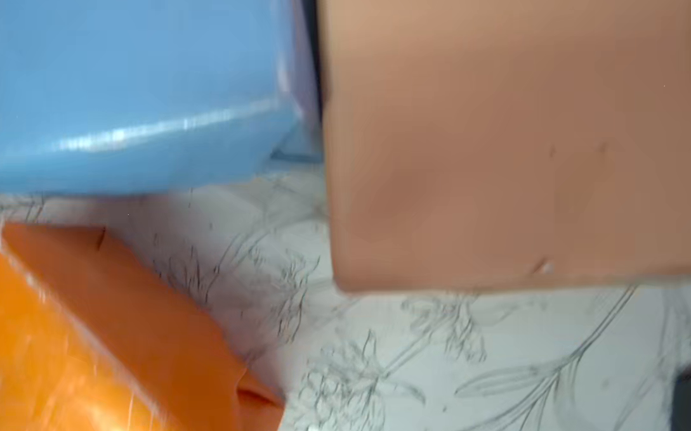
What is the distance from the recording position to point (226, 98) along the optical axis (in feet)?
0.447

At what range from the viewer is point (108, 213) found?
213 mm

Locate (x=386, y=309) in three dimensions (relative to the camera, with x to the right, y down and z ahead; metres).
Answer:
(0.017, 0.042, 0.211)

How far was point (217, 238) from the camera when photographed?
8.36 inches

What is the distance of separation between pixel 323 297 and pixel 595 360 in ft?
0.379

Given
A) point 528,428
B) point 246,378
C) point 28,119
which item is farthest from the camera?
point 528,428

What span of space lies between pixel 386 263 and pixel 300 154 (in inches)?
2.20

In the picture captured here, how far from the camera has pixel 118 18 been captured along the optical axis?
5.39 inches

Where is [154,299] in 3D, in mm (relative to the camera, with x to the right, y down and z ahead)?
(-88, 36, 182)

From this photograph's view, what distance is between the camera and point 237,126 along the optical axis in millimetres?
140

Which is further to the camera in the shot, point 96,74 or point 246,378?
point 246,378

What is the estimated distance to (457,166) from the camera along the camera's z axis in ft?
0.494

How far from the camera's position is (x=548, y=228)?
15.0cm

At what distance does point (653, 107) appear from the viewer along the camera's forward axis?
5.95 inches

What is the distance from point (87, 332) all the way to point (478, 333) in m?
0.167

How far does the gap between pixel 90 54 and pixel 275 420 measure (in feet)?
0.540

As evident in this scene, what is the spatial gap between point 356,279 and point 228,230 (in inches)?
3.53

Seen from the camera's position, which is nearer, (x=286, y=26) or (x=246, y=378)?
(x=286, y=26)

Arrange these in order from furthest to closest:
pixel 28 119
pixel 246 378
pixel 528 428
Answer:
pixel 528 428
pixel 246 378
pixel 28 119

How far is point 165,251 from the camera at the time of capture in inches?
8.35

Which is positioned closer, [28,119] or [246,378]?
[28,119]

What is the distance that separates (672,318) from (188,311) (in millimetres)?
206

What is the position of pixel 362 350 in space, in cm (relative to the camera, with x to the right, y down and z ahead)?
(0.6, 6.1, 21.0)
